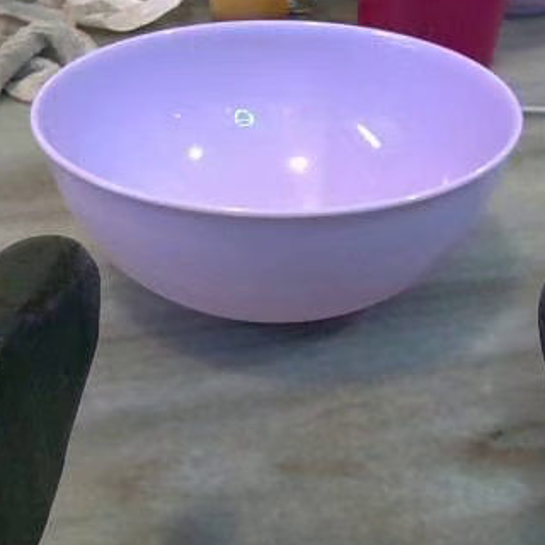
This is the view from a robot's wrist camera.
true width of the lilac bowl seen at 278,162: 11cm
